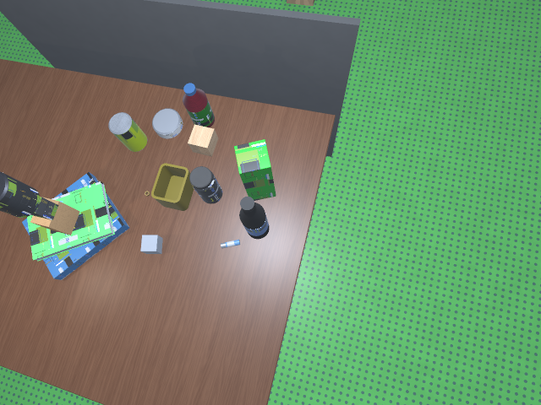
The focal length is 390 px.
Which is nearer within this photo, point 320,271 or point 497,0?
point 320,271

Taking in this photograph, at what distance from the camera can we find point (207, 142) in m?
1.04

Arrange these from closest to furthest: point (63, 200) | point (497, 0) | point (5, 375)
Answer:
point (63, 200), point (5, 375), point (497, 0)

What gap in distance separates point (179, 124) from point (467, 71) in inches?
55.28

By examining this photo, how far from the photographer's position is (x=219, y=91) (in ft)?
4.71

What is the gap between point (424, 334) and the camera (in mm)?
1529

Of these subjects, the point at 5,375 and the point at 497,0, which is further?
the point at 497,0

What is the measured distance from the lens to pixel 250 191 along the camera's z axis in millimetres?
973

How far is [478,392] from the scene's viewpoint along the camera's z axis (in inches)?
57.67

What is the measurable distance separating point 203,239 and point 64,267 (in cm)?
37.6

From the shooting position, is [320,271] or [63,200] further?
[320,271]

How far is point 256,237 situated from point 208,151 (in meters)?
0.28

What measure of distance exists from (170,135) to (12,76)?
63.1 centimetres

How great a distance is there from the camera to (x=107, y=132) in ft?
3.75

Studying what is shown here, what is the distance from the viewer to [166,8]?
106.4 cm

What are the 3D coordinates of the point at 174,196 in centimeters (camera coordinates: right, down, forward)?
(-26.8, -1.8, 106.5)

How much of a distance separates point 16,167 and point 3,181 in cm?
46.2

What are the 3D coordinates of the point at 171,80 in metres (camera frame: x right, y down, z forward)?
(-0.375, -0.461, 1.440)

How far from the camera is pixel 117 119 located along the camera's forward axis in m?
1.01

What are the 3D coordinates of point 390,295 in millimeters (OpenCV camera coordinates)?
(469, 367, 1577)

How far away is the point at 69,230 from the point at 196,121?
451 millimetres

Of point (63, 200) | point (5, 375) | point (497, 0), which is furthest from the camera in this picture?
point (497, 0)

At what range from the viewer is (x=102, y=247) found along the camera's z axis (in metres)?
1.03
